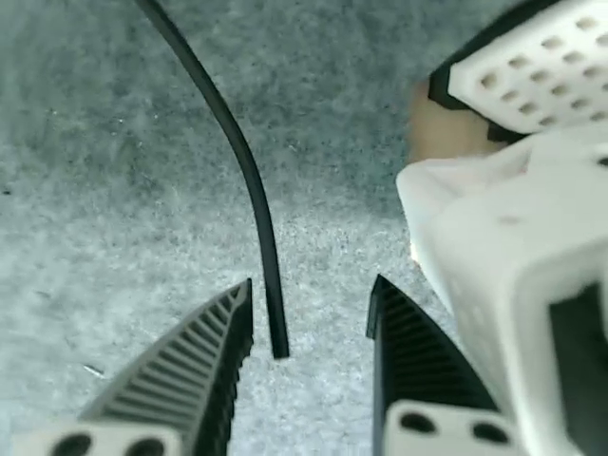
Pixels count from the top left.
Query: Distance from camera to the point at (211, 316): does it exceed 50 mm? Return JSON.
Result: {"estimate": true}
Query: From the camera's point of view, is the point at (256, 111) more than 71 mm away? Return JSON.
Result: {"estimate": true}
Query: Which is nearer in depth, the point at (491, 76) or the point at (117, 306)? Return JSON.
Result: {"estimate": "point at (491, 76)"}
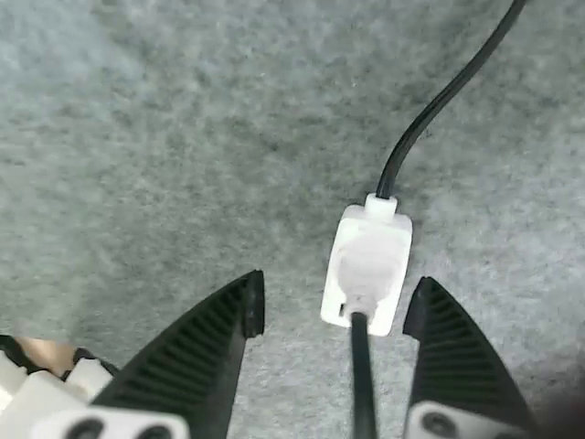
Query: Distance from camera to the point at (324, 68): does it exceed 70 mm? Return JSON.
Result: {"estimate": true}
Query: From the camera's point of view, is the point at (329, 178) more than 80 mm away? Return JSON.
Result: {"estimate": true}
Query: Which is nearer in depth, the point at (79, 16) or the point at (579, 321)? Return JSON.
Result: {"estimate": "point at (79, 16)"}
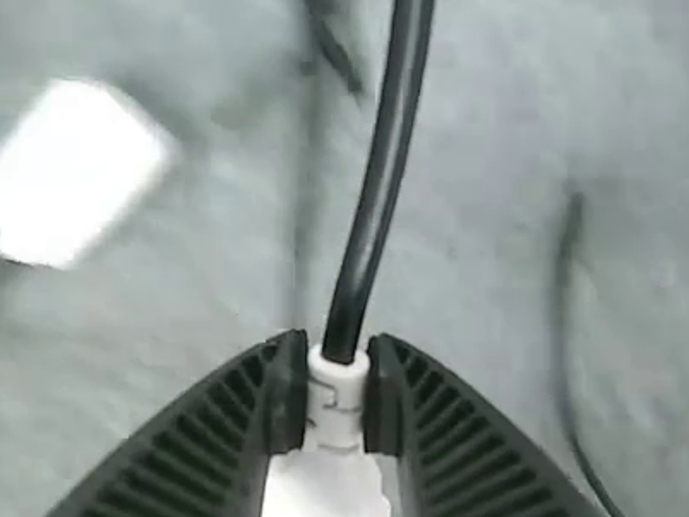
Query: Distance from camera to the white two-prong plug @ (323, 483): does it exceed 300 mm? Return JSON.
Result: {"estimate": false}
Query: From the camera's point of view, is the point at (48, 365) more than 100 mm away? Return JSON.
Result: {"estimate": true}
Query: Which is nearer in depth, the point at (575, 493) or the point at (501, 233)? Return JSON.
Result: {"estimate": "point at (575, 493)"}
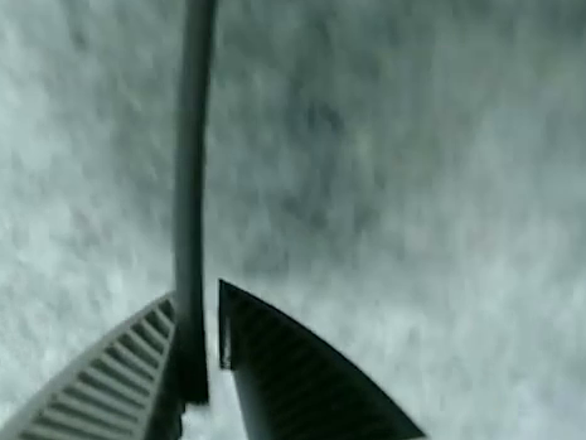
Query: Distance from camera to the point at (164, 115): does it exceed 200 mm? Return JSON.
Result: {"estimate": false}
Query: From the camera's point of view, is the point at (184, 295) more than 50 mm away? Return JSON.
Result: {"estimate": true}
